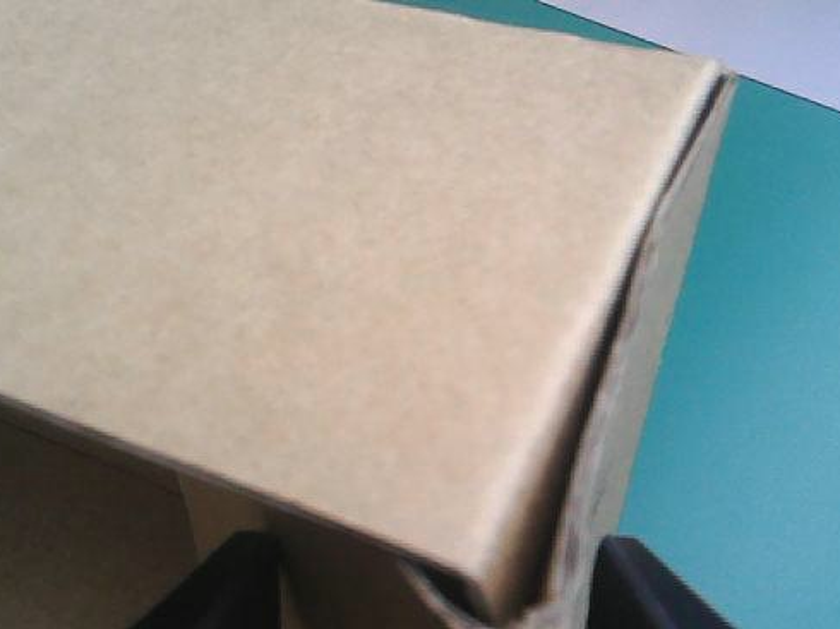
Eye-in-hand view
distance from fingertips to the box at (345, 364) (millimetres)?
42
